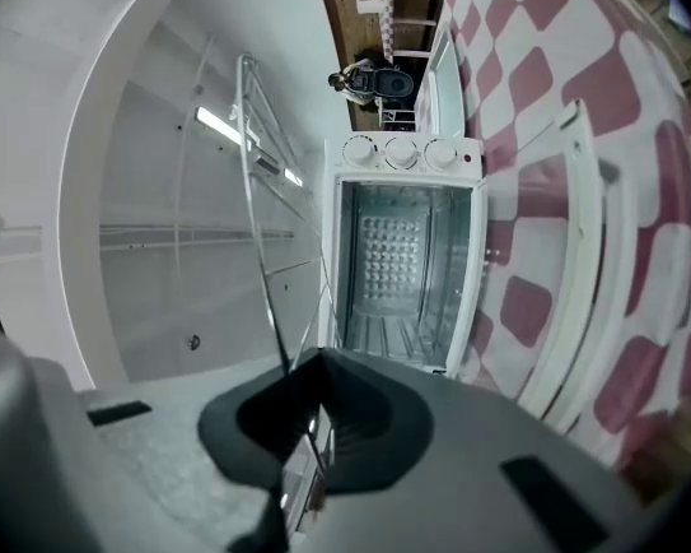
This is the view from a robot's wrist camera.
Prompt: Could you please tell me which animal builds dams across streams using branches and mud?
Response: The beaver

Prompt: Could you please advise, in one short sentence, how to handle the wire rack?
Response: Grip it firmly by the wire frame and keep it level while sliding it in.

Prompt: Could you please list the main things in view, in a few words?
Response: White oven, wire rack, checkered cloth, gripper, person

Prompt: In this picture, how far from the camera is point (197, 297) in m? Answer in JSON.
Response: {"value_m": 2.7}

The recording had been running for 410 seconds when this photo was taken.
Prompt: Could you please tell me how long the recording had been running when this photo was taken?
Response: 410 seconds

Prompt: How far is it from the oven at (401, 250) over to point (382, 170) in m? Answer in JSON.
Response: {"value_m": 0.3}

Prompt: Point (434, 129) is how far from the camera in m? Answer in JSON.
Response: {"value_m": 0.5}

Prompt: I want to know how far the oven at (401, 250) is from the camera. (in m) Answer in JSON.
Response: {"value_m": 0.5}

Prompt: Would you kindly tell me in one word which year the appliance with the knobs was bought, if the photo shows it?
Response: Unknown

